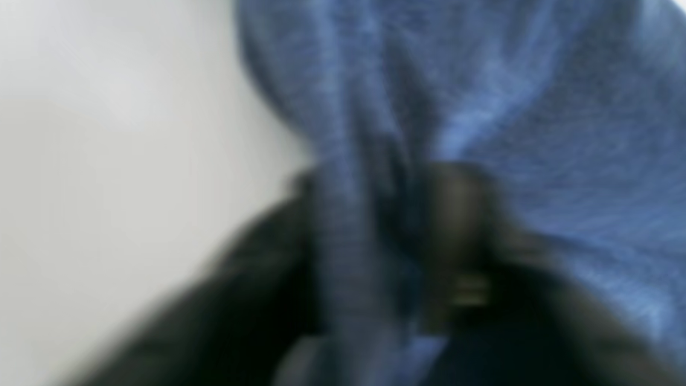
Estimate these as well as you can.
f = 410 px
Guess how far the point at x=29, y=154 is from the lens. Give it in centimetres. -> 9.8 centimetres
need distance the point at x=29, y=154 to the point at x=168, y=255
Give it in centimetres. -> 3.6 centimetres
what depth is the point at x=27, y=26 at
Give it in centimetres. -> 10.0 centimetres
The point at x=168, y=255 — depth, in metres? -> 0.103 metres
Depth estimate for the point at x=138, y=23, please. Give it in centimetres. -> 10.5 centimetres
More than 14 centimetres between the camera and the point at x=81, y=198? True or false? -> false
